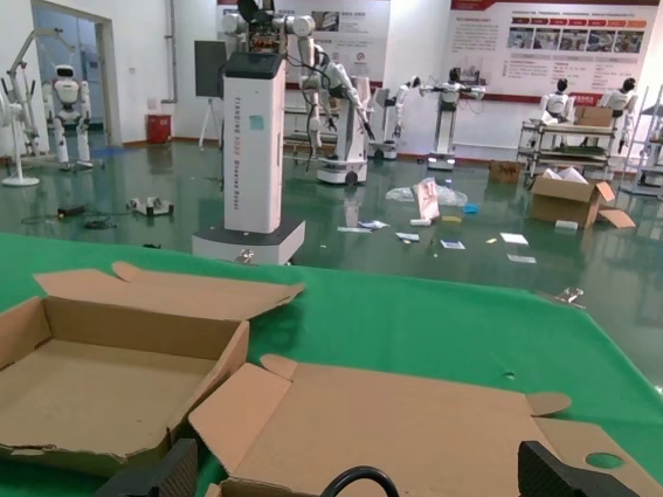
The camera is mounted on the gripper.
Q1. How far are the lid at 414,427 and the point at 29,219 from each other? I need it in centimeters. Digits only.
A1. 419

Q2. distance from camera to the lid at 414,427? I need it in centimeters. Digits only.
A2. 38

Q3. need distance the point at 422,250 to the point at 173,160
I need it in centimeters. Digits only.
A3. 443

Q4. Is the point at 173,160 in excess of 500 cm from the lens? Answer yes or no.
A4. yes

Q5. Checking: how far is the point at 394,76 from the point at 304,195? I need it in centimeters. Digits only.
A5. 286

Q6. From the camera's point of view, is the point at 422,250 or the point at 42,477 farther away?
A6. point at 422,250

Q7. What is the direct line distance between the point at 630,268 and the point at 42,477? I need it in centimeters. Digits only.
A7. 388

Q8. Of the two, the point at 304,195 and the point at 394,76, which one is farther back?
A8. point at 394,76

